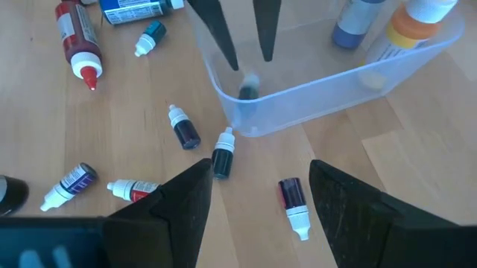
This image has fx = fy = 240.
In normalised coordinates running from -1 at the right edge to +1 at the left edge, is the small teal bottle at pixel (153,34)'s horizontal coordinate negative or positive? Positive
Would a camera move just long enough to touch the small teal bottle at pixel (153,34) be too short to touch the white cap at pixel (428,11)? No
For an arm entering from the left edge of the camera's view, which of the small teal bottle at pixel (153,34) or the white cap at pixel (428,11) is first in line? The small teal bottle
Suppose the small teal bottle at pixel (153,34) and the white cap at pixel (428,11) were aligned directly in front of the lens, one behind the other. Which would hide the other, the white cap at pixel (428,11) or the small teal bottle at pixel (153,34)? The white cap
